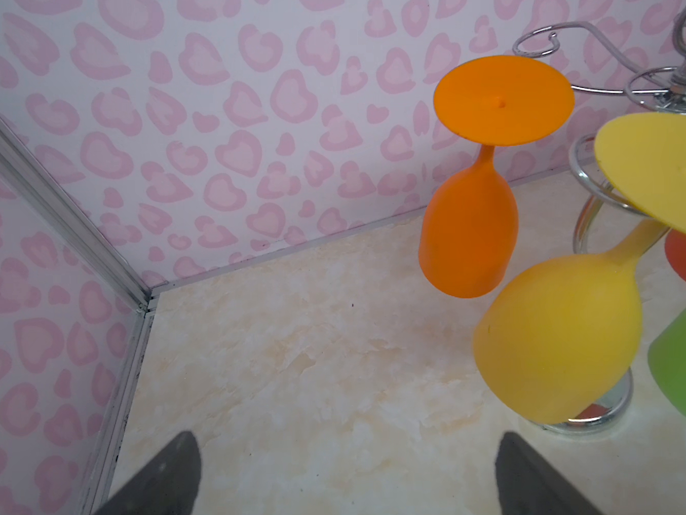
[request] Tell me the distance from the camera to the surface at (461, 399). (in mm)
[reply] 422
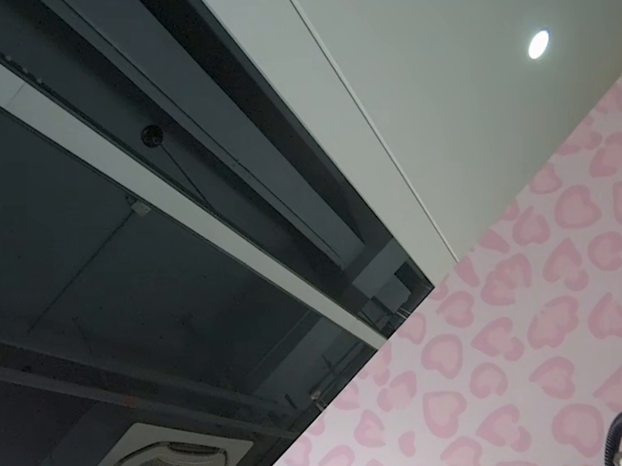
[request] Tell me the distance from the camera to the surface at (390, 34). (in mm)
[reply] 2073
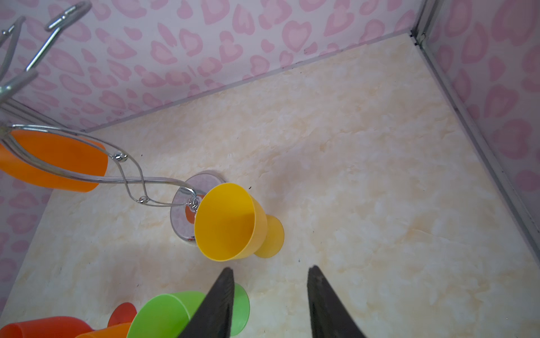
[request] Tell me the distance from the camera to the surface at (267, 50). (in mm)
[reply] 509
